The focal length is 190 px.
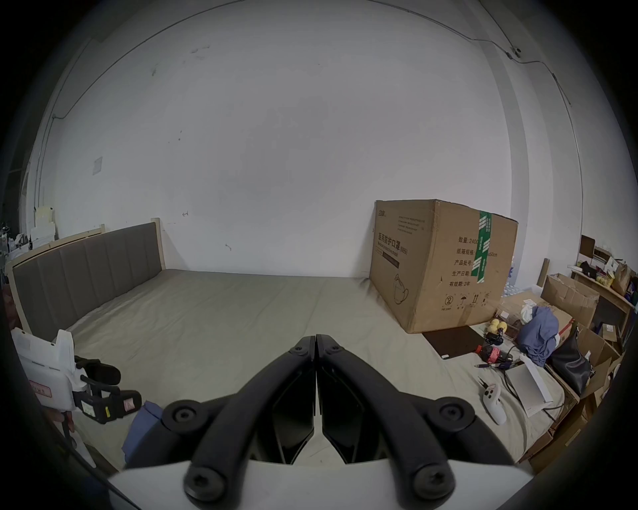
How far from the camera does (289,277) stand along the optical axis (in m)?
1.151

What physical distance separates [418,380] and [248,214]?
1.171 metres

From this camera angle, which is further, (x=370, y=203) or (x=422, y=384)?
(x=370, y=203)

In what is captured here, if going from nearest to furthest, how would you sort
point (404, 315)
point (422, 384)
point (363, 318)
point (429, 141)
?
point (422, 384) → point (404, 315) → point (363, 318) → point (429, 141)

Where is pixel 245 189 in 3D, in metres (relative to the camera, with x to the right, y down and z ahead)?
(-0.454, -0.409, 1.060)

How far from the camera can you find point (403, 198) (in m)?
1.113

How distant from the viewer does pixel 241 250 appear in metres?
1.158

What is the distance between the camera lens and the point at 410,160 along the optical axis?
1.043 m

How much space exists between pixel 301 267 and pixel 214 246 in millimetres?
602

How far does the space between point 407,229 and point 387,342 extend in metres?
0.449

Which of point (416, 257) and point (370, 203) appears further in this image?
point (370, 203)

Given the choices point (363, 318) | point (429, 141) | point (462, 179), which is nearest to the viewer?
point (363, 318)

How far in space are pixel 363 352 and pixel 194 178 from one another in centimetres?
135.5

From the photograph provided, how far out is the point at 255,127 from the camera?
95.5 centimetres

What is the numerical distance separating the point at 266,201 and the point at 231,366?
0.915 meters

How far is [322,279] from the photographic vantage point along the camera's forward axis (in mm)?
1139

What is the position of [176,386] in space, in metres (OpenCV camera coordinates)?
(-0.378, 0.347, 0.325)

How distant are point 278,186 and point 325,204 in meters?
0.301

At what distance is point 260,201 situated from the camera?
1084 millimetres

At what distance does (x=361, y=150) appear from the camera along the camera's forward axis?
1.024 m

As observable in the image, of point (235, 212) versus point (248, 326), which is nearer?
point (248, 326)

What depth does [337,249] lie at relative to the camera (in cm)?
118.5

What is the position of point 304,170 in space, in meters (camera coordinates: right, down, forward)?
(-0.090, -0.509, 1.049)
